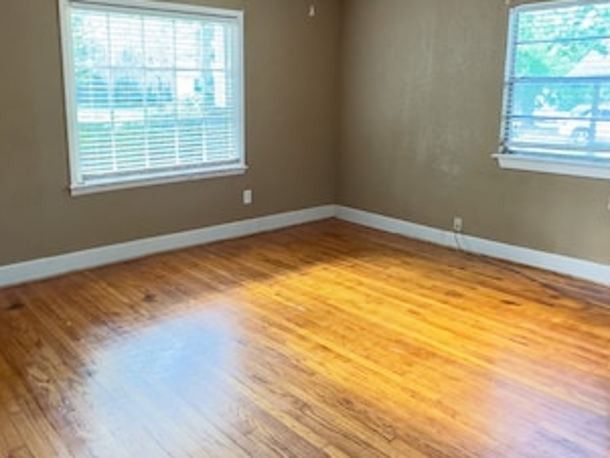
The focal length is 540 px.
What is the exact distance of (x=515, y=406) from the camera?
2.56m

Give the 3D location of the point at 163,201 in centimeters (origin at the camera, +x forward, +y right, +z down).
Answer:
(456, -122, -25)

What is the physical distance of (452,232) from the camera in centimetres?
501

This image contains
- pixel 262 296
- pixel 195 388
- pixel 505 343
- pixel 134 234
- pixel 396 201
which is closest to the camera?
pixel 195 388

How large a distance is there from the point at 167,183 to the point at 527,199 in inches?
117

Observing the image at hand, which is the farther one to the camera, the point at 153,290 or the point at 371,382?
the point at 153,290

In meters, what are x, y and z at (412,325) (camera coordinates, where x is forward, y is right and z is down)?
(3.35, 0.63, 0.56)

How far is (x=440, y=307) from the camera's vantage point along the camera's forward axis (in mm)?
3635

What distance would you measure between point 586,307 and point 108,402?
3007 millimetres

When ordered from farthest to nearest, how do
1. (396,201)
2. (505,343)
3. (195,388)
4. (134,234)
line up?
1. (396,201)
2. (134,234)
3. (505,343)
4. (195,388)

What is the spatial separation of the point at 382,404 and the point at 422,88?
3.30 meters

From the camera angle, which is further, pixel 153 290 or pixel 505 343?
pixel 153 290

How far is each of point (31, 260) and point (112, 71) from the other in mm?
1528

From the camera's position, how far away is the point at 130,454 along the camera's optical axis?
2.14m

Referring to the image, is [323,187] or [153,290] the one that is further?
[323,187]

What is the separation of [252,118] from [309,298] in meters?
2.06

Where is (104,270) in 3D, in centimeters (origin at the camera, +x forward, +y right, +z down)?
(414, -156, 31)

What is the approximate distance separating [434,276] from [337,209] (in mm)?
2004

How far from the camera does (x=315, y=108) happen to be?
553 centimetres

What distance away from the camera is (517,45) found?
170 inches

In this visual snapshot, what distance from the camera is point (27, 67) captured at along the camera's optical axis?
355cm

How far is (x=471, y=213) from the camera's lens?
484cm

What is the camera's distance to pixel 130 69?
4082mm
